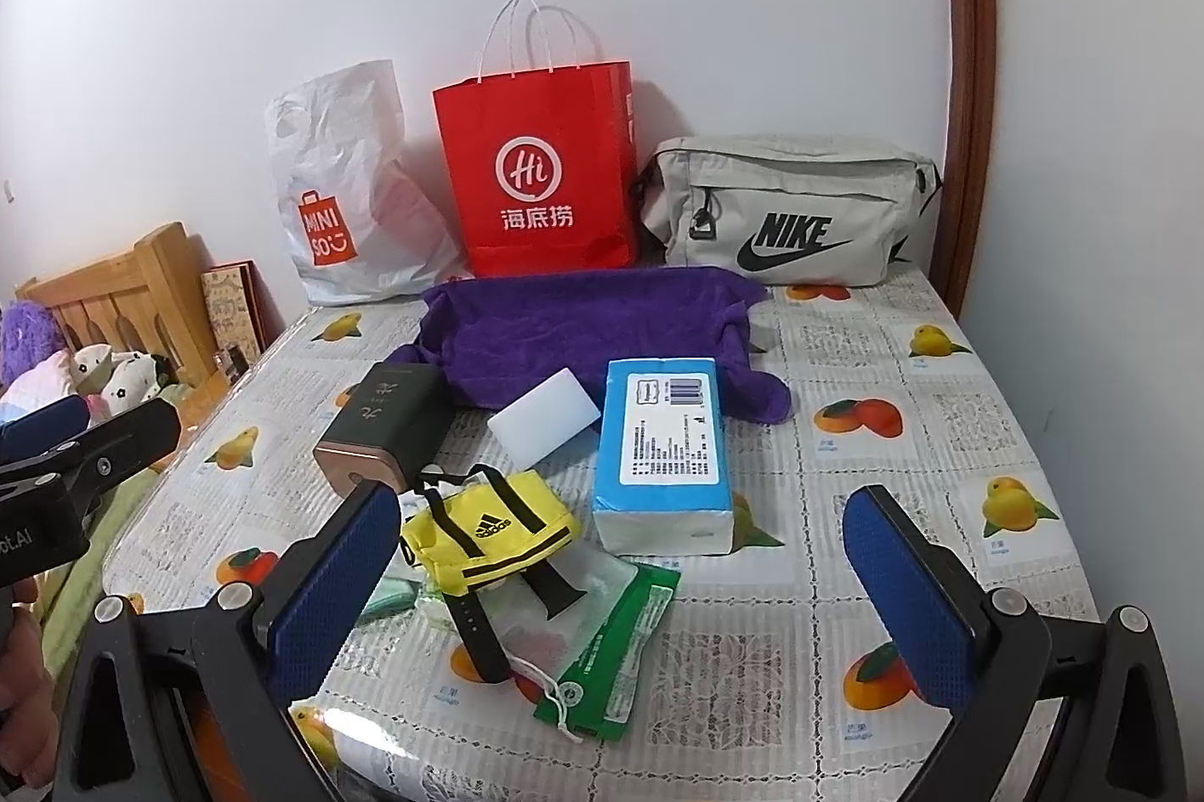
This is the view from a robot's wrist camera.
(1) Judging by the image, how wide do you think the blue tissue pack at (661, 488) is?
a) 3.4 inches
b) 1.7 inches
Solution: a
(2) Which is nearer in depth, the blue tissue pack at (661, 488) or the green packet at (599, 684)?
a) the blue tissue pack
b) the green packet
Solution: b
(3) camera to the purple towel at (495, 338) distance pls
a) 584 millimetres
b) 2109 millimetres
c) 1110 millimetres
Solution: a
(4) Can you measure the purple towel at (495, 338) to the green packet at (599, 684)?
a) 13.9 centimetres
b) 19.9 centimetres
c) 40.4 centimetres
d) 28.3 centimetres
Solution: c
